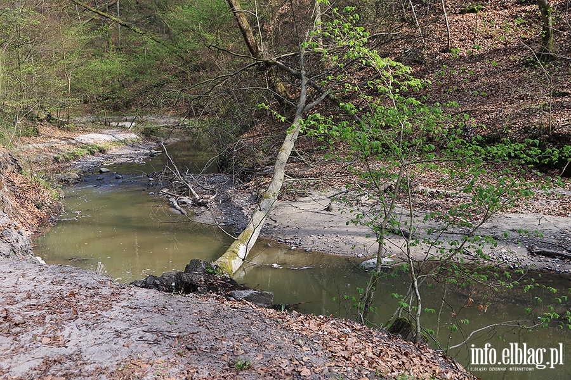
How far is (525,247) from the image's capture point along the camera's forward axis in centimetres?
905

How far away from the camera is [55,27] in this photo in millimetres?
21078

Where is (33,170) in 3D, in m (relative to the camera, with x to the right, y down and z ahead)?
(-8.01, -0.63, 13.59)

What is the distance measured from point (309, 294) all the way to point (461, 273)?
10.3ft

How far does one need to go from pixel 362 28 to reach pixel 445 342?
481cm

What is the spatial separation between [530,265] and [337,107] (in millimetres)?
8398

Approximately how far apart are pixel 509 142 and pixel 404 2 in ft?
47.6

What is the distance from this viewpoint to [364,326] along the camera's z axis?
5527mm

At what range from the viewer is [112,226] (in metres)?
11.9

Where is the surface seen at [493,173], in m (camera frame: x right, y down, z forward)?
(2.93, -0.23, 6.00)

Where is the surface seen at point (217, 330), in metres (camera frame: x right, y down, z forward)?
(-0.77, 1.60, 4.86)

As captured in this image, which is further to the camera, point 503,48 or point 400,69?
point 503,48

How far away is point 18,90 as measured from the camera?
17.5 metres

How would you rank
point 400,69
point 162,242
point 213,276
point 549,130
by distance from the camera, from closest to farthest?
point 400,69 → point 213,276 → point 162,242 → point 549,130

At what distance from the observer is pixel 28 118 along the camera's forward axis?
19.8 meters

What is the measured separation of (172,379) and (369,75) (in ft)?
51.8

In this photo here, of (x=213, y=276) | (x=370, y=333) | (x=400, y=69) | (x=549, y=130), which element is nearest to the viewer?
(x=370, y=333)

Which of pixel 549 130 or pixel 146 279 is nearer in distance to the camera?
pixel 146 279

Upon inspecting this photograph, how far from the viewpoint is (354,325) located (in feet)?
18.0

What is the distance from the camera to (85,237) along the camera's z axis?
10.9 meters

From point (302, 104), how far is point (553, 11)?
14076 mm

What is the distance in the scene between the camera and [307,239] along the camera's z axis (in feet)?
33.9

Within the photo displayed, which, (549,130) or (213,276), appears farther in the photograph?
(549,130)
